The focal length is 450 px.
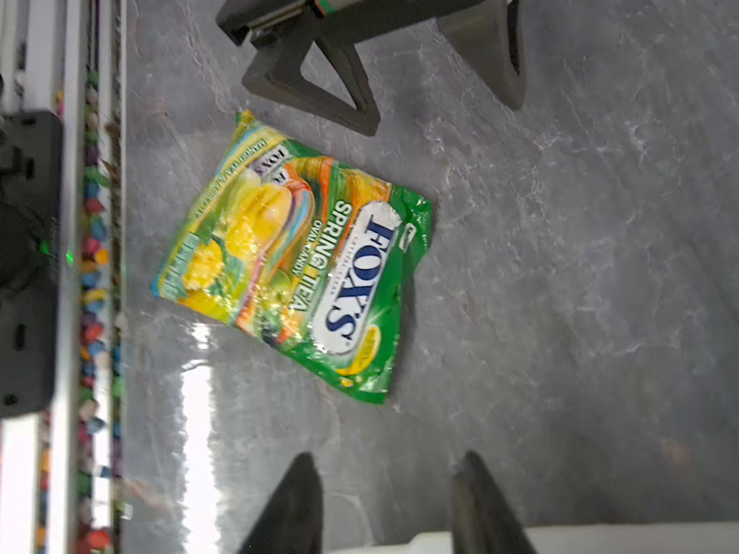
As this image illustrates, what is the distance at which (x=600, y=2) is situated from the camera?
13.70 inches

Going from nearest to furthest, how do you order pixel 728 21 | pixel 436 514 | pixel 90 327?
pixel 436 514 → pixel 90 327 → pixel 728 21

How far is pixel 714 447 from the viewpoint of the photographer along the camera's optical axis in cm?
28.8

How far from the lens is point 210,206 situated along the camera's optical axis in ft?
1.004

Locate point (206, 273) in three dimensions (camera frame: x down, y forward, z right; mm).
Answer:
(-4, 300, -106)

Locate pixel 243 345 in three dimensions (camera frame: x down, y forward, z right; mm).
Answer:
(40, 305, -82)

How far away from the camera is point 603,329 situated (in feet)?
0.990

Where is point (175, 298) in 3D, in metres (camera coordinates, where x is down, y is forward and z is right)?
(0.011, 0.305, -0.128)

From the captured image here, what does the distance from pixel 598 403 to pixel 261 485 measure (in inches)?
8.47

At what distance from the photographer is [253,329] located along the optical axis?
0.960 feet

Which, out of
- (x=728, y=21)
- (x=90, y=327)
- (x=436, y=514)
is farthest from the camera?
(x=728, y=21)

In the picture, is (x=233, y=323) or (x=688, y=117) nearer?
(x=233, y=323)

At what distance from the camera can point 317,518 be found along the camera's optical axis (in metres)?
0.095

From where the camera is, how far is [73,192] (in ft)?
1.065

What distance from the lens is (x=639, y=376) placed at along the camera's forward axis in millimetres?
296

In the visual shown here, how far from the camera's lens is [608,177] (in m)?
0.321

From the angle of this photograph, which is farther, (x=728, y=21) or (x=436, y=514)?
(x=728, y=21)

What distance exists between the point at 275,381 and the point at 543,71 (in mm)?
291

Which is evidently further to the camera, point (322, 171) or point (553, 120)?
point (553, 120)

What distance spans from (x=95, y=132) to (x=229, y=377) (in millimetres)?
206

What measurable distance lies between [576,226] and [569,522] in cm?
17.5

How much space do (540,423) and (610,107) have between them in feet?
0.732

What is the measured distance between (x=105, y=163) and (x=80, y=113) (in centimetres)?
4.2
